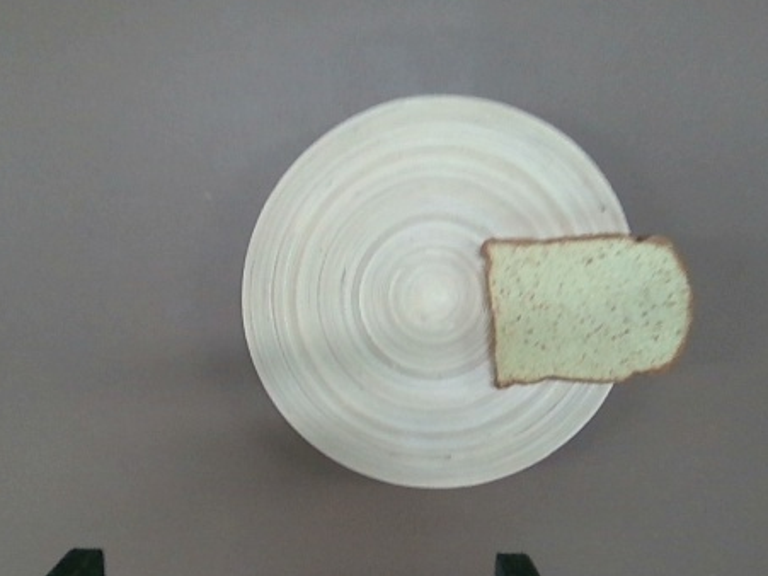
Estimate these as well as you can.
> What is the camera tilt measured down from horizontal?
83°
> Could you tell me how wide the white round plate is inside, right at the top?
0.276m
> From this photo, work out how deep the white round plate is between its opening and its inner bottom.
0.028m
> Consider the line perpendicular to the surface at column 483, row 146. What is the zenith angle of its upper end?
20°
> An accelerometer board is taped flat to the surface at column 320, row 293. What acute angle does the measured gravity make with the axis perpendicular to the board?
13°
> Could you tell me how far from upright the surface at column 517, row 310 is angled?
71°
